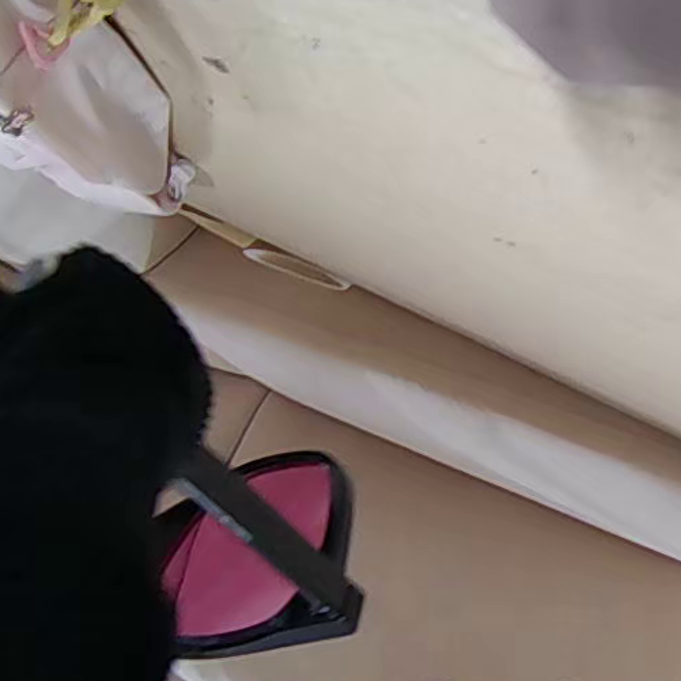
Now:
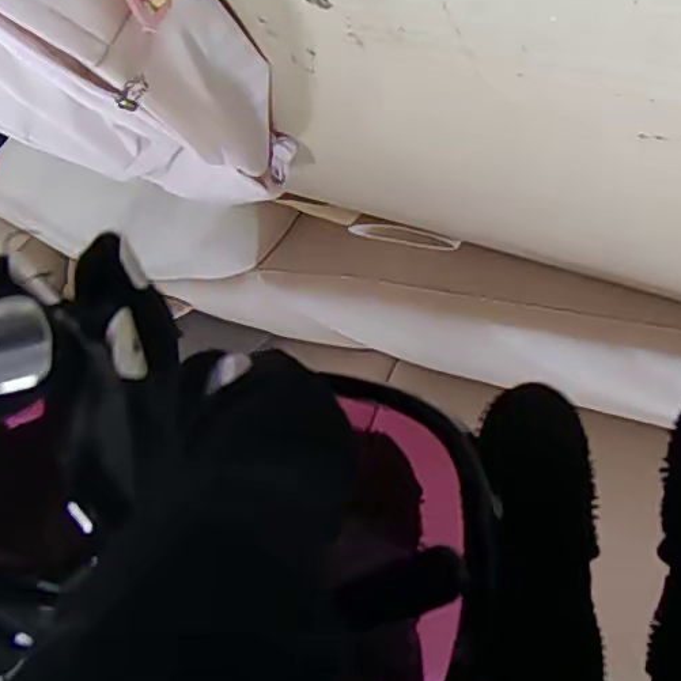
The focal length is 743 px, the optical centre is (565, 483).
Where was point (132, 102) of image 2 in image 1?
[16, 129]
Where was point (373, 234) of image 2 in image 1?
[266, 261]
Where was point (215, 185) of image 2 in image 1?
[107, 196]
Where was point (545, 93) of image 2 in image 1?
[416, 186]
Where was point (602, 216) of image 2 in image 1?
[471, 292]
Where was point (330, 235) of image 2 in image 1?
[226, 254]
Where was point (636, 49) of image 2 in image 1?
[487, 175]
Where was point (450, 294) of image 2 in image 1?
[330, 334]
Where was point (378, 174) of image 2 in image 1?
[274, 211]
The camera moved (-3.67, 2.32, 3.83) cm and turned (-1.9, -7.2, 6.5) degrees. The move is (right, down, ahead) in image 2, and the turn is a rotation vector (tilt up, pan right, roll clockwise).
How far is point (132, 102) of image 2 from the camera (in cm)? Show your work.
In image 1: (16, 129)
Lens distortion: too large to triangulate
Depth by eye ≈ 35.2 cm
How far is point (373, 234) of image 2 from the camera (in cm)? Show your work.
In image 1: (266, 261)
Lens distortion: small
Corrected for the turn = (266, 261) rotated by (1.9, 7.2, -6.5) degrees = (344, 273)
Parallax in y = 273 - 234 = 39 px
Pixels from centre = 273 - 483 = -210 px
Depth = (focal length * move down - pixels from centre * move ahead) / parallax = (743 * 2.32 - (-210) * 3.83) / 39 = (1723.76 - (-804.3)) / 39 = 2528.06 / 39 = 64.8 cm
